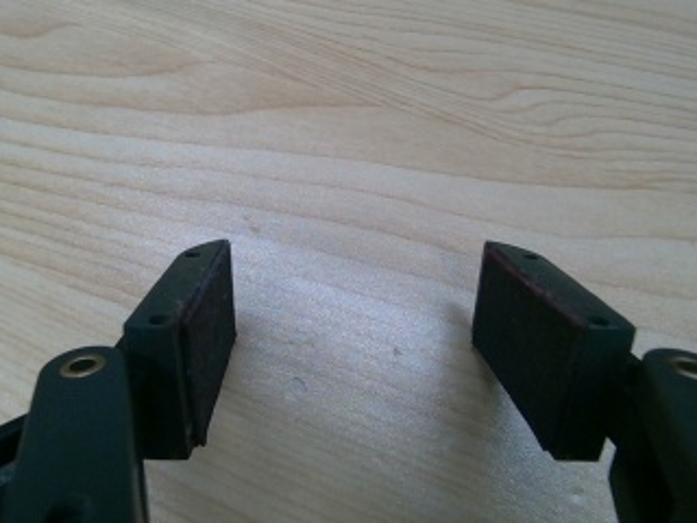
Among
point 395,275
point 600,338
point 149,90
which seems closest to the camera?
point 600,338

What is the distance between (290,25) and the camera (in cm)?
16.3

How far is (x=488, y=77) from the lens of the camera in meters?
0.16

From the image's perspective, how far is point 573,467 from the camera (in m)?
0.10

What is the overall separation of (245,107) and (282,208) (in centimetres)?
3.9

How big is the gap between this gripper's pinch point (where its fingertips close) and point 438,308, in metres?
0.02

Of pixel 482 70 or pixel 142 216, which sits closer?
pixel 142 216

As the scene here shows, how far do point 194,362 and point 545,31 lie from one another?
0.17 m

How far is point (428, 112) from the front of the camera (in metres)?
0.15

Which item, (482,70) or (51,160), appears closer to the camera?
(51,160)

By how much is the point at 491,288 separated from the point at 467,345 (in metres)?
0.03

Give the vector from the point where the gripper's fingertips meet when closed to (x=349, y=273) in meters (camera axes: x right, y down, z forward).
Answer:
(-0.001, -0.003, 0.006)

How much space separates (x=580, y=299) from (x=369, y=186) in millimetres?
70

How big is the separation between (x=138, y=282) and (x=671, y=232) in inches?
5.53

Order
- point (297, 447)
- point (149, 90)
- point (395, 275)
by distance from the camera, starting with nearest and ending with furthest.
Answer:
point (297, 447)
point (395, 275)
point (149, 90)

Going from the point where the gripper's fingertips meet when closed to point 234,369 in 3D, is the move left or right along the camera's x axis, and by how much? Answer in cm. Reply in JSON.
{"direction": "left", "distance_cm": 2.7}

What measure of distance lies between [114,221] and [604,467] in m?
0.12

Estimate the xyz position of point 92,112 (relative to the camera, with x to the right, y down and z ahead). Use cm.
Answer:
(-7.7, -4.5, 13.7)

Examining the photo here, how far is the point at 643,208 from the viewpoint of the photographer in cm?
13.6

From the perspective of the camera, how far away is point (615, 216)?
13.3cm

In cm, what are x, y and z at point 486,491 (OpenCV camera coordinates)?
(2.8, 4.7, 9.7)

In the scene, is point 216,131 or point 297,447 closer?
point 297,447

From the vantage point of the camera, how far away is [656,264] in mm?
127

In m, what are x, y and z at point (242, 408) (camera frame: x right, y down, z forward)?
(-0.023, 0.032, 0.101)

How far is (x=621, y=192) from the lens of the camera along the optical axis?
5.43 inches

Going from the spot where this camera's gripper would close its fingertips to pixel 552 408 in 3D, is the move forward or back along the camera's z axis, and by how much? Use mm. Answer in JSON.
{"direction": "back", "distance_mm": 39}

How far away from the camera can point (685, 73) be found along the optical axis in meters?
0.17
